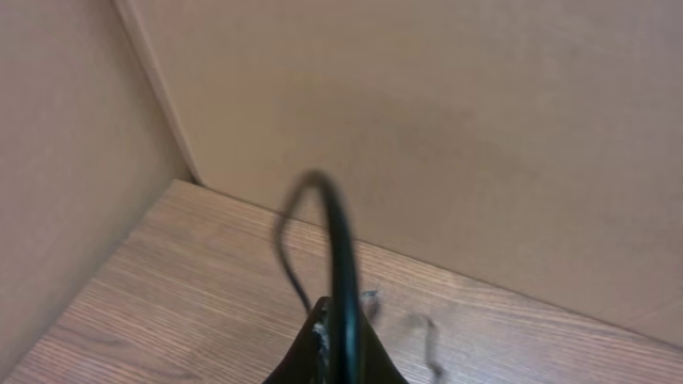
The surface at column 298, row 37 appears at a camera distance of 12.5 in.
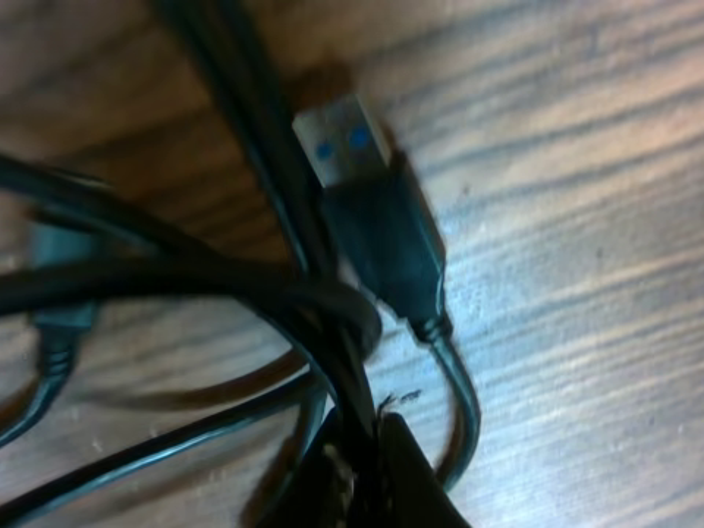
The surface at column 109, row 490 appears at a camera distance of 4.6 in.
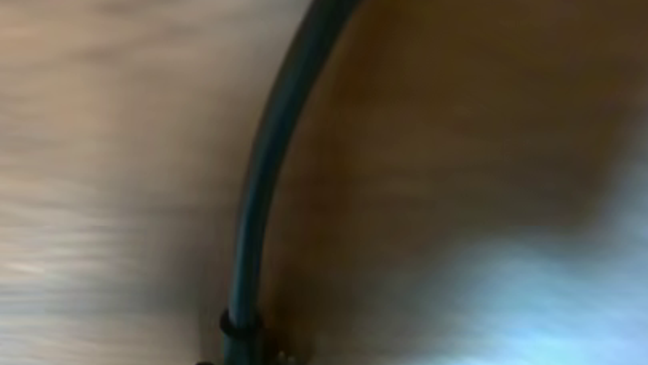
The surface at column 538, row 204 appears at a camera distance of 2.6 in.
